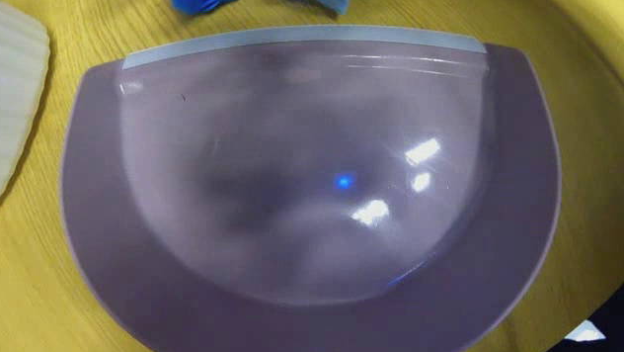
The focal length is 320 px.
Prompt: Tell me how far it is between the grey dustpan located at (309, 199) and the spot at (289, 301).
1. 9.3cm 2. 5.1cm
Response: 2. 5.1cm

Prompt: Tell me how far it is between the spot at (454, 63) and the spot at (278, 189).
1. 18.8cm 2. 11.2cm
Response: 2. 11.2cm

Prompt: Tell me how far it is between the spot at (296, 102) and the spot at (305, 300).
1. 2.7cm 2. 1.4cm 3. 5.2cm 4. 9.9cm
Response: 4. 9.9cm

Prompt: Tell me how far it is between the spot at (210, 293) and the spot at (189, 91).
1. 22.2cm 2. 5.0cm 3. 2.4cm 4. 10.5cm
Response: 4. 10.5cm

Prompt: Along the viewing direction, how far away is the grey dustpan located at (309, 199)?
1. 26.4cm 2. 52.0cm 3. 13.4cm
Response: 3. 13.4cm

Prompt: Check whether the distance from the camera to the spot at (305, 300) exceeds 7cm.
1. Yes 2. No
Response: 1. Yes

